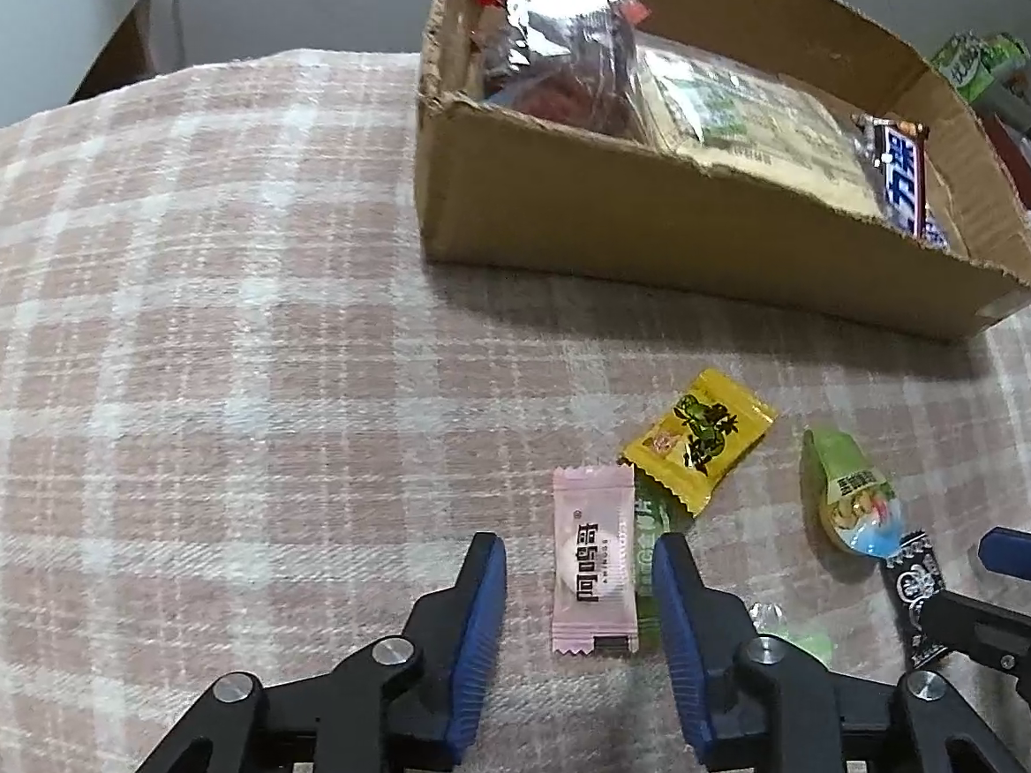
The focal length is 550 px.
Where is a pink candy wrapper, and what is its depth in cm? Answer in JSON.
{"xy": [591, 616], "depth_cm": 13.0}
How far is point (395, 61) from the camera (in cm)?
18.4
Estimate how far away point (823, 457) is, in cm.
15.6
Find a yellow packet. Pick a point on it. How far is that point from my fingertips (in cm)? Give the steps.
Where the fingertips would meet: pixel (578, 549), depth ≈ 13.1 cm
Yellow packet: pixel (719, 421), depth ≈ 15.6 cm
Ahead = object depth − fingertip depth = 15.6 − 13.1 = 2.5 cm
Right of the fingertips ≈ 4.1 cm
Down from the fingertips ≈ -3.1 cm
Total distance = √(ahead² + right² + down²) = √(2.5² + 4.1² + (-3.1)²) = 5.7 cm
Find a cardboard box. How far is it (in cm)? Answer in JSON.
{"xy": [513, 190], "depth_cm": 12.3}
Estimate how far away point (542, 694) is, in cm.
12.5
